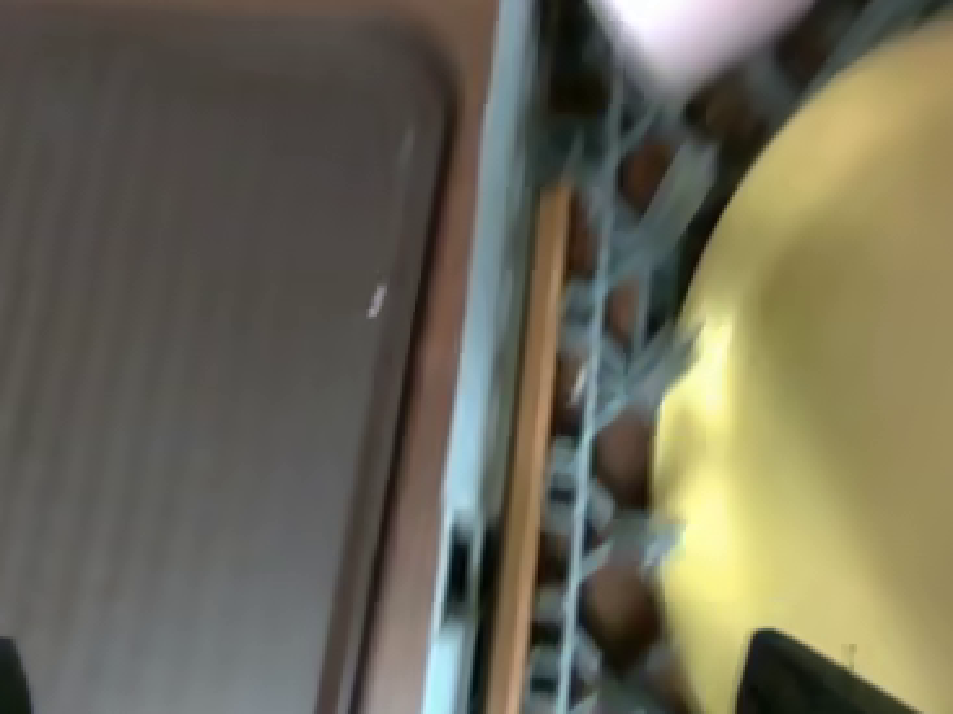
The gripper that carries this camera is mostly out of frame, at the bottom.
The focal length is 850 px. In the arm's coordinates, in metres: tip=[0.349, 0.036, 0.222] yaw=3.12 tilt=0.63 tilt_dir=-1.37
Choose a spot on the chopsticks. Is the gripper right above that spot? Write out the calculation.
Chopsticks: pixel (536, 460)
Where the gripper would land: (445, 625)
Offset right in the picture ~ 0.027 m
Offset up in the picture ~ 0.052 m
Picture right, in the arm's axes = (cos(yaw), sin(yaw)) = (cos(3.12), sin(3.12)) = (-1.000, 0.022)
Picture up, in the arm's axes = (-sin(yaw), cos(yaw)) = (-0.022, -1.000)
Move = offset right * picture right + offset up * picture up = 0.027 * (-1.000, 0.022) + 0.052 * (-0.022, -1.000) = (-0.028, -0.051) m
Goal = tip + move = (0.349, 0.036) + (-0.028, -0.051) = (0.321, -0.015) m
Length of the move = sqrt((-0.028)**2 + (-0.051)**2) = 0.058 m
Lined up (within 0.02 m)? 0.058 >= 0.02, so no
